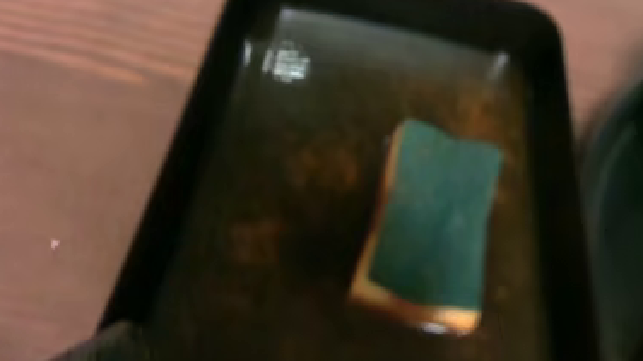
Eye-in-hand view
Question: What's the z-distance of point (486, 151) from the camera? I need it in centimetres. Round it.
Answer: 26 cm.

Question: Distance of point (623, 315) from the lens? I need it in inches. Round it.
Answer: 10 in.

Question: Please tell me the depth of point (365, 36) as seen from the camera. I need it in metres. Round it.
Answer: 0.34 m.

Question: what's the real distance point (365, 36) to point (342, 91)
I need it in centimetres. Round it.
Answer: 5 cm.

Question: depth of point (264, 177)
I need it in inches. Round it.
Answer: 11 in.

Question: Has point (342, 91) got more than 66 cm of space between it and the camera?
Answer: No.

